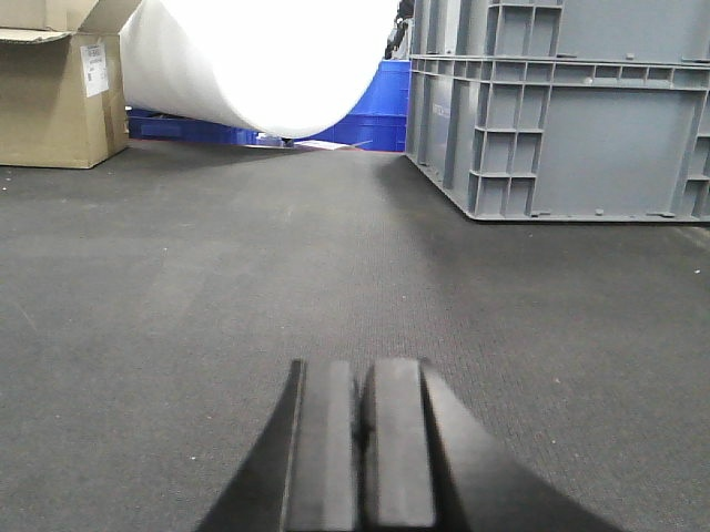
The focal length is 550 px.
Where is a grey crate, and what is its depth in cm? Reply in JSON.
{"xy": [530, 141], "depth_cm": 81.4}
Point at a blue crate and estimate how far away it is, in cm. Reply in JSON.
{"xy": [149, 128], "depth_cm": 142.1}
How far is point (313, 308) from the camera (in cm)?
55.1
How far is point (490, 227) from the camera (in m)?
0.829
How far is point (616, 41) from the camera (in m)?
0.777
